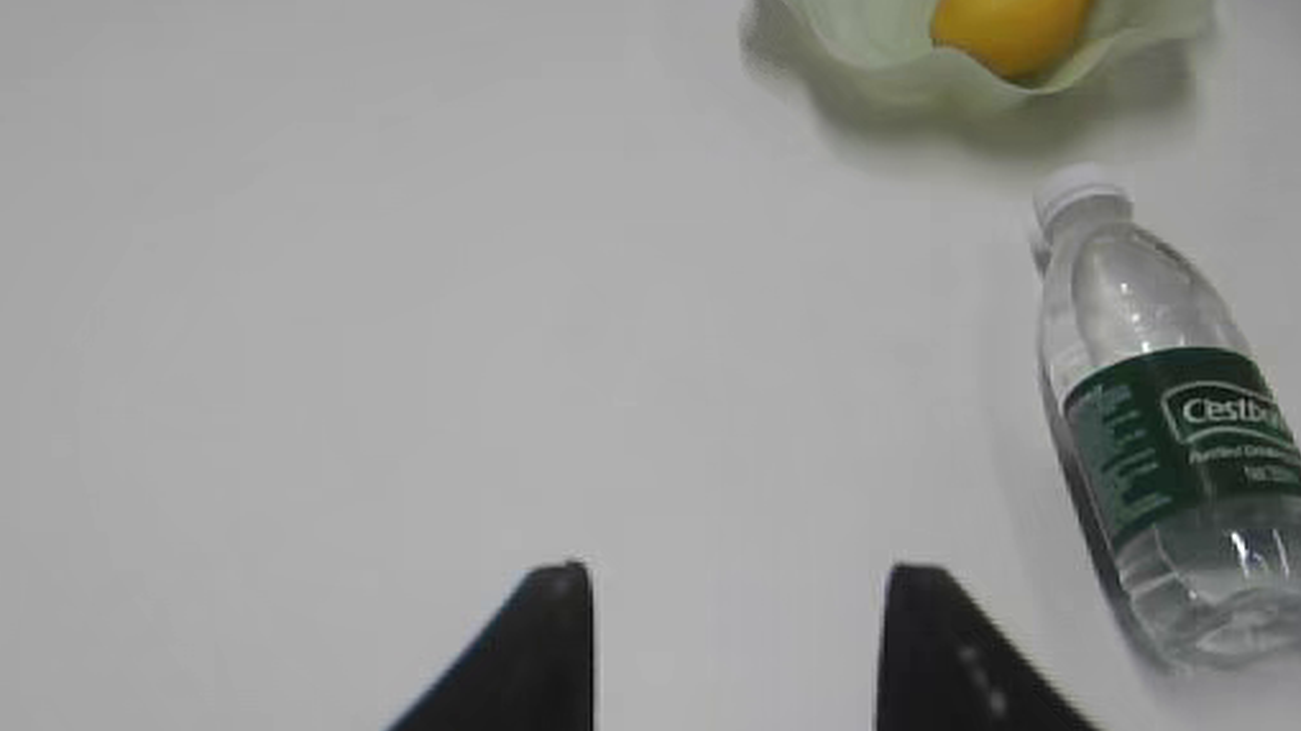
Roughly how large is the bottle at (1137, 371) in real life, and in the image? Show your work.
True size: about 17.2 cm
Endpoints: (1047, 183), (1271, 648)
Apparent size = sqrt((1271 - 1047)^2 + (648 - 183)^2) = 516 px
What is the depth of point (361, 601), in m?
0.379
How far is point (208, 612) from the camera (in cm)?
37.8
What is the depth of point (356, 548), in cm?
39.1
